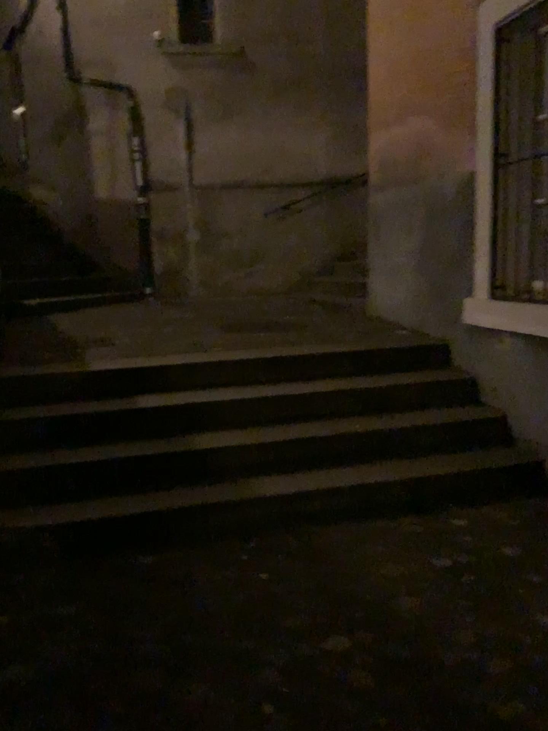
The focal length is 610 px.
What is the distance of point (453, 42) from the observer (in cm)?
358

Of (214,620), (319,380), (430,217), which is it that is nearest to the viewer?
(214,620)

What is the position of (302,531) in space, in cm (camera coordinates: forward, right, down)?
(266, 13, 76)

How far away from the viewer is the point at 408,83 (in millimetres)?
4160

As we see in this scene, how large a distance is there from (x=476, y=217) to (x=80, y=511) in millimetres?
2581

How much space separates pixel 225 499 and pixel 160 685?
1.08 meters

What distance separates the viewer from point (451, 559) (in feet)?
7.84

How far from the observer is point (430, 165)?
3.94 meters

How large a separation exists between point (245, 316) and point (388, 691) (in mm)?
3526

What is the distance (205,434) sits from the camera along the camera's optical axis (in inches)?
123

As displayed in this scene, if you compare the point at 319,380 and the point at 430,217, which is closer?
the point at 319,380

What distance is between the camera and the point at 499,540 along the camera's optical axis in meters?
2.54

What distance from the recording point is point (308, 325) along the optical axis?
4.62 metres

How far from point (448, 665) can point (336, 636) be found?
0.35 meters

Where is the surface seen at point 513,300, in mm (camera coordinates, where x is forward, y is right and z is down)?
(3408, 1344, -321)

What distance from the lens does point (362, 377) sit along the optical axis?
3582mm

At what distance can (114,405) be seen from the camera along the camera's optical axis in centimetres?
324

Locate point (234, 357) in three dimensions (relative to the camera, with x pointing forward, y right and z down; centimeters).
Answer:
(368, -23, 0)

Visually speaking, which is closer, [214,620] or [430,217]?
[214,620]

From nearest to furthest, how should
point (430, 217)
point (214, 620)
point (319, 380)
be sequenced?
point (214, 620) < point (319, 380) < point (430, 217)

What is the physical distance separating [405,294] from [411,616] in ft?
8.91

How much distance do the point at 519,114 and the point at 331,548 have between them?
2.48 meters
